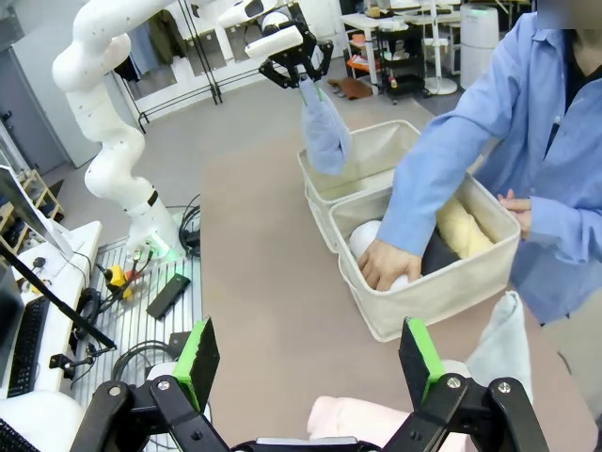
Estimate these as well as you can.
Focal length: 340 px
Can you tell how far the point at (227, 330) is from the camera?

646mm

Would the point at (527, 148) be more than 1000mm from the camera in this shot?

No

Can you measure the point at (527, 148) to the point at (165, 323)?

966mm

Report the depth value at the point at (256, 348).

604mm

When you look at this photo, can you tell me which of the two, the point at (388, 60) or the point at (93, 266), is positioned farther away from the camera that took it?

The point at (388, 60)

What is the distance between the camera and the point at (130, 287)?

967mm

What's the z-distance of the point at (165, 323) from the camera?

869mm

